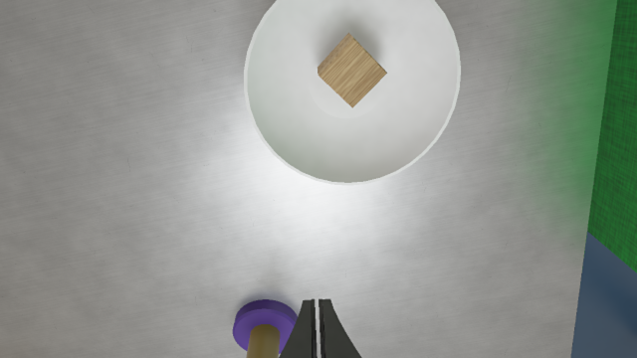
Relative to the camera, the bowl located at (x=321, y=116) is deeper than the block located at (x=350, y=71) by 2.5 in.
Relative to the camera, the spot at pixel (x=418, y=173) sits at a depth of 16.6 in.
From the lens, the spot at pixel (x=547, y=338) is about 21.5 in away.
The distance from the camera to the spot at pixel (x=513, y=320) is 20.8 in.
Measured in 3D, the distance from the bowl located at (x=321, y=116) to the block located at (x=350, y=71) is 2.9 in.
